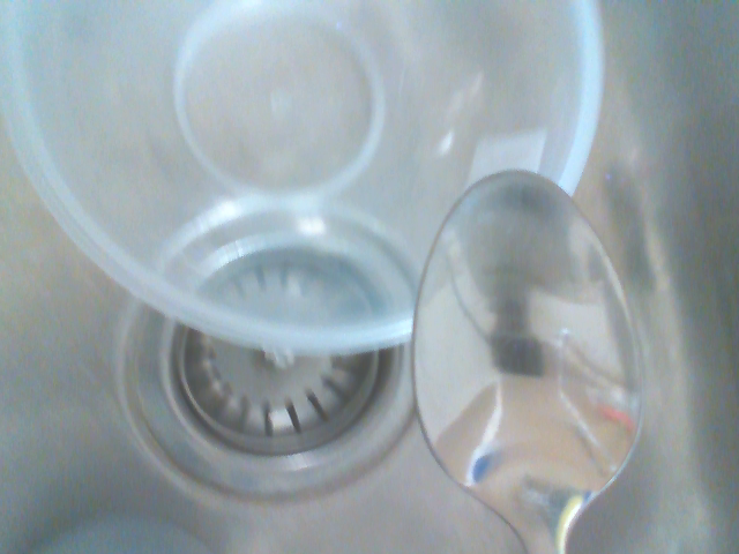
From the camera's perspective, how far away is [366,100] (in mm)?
267

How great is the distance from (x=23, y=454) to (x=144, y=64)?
0.139 m

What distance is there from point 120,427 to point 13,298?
5.7cm

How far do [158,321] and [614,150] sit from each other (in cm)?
19.4

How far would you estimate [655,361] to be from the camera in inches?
11.54

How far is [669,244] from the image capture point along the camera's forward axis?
293 mm

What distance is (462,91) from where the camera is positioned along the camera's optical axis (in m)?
0.271

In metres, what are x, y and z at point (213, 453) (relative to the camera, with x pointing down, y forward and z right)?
(0.067, 0.256, -0.057)

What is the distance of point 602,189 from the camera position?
0.292 metres

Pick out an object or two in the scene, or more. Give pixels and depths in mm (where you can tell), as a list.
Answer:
- clear plastic container (289, 149)
- spoon (525, 371)
- drain (277, 387): 265 mm

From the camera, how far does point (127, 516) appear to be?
249 millimetres

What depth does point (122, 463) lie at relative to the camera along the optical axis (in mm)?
248

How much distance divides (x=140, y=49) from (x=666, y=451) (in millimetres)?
253

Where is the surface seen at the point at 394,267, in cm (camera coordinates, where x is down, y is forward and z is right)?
(-0.1, 27.3, 0.9)

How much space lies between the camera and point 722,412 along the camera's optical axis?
290 mm
